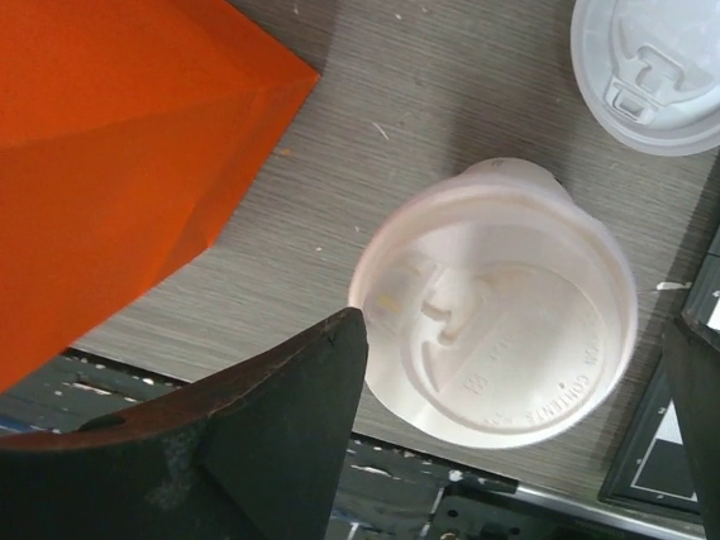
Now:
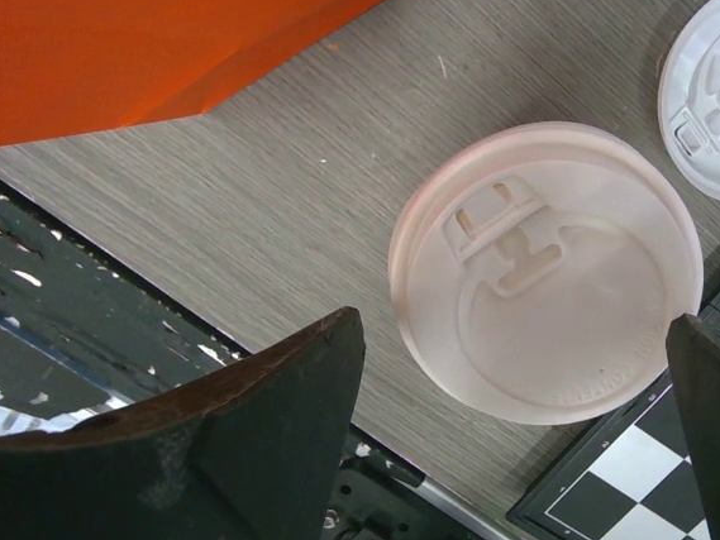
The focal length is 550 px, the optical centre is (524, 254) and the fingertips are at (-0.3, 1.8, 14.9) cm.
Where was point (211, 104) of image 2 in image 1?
[212, 238]
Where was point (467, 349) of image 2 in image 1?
[438, 402]
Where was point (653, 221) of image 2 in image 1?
[551, 251]
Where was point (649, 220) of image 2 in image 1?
[548, 249]
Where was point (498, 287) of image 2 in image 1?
[441, 342]
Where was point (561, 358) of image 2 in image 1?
[526, 388]
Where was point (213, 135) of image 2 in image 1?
[225, 262]
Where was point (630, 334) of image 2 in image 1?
[576, 346]
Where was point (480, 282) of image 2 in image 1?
[423, 343]
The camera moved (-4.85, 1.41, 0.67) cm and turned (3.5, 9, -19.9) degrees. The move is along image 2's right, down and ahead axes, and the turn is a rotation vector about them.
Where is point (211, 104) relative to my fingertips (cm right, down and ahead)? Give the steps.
Same point in image 1: (212, 238)
Lens distortion: small
With the camera's turn undone = (212, 238) rotated by (-3.5, -9, 19.9) degrees = (112, 139)
Parallax in x = 112 - 211 = -99 px
Pixels from centre = 112 - 524 = -412 px
Depth = (focal length * move right - pixels from centre * move ahead) / parallax = (550 * (-4.85) - (-412) * 0.67) / (-99) = (-2667.5 - (-276.04)) / (-99) = -2391.46 / (-99) = 24.2 cm
Right of the camera ≈ -14.0 cm
Down from the camera ≈ -6.7 cm
From the fingertips = (right, down, depth) - fingertips = (-14.0, -6.7, 24.2) - (-0.3, 1.8, 14.9) = (-13.7, -8.5, 9.3) cm
Would the fingertips close on that exact spot? no
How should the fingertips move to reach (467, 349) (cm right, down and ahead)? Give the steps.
Same point in image 1: (438, 402)
Lens distortion: small
With the camera's turn undone = (438, 402) rotated by (-3.5, -9, 19.9) degrees = (291, 389)
Parallax in x = 291 - 467 = -176 px
Pixels from centre = 291 - 524 = -233 px
Depth = (focal length * move right - pixels from centre * move ahead) / parallax = (550 * (-4.85) - (-233) * 0.67) / (-176) = (-2667.5 - (-156.11)) / (-176) = -2511.39 / (-176) = 14.3 cm
Right of the camera = (x - centre x) * depth / focal length = (467 - 524) * 14.3 / 550 = -1.5 cm
Down from the camera = (y - centre y) * depth / focal length = (349 - 254) * 14.3 / 550 = 2.5 cm
From the fingertips = (right, down, depth) - fingertips = (-1.5, 2.5, 14.3) - (-0.3, 1.8, 14.9) = (-1.2, 0.7, -0.6) cm
Would the fingertips close on that exact spot? yes
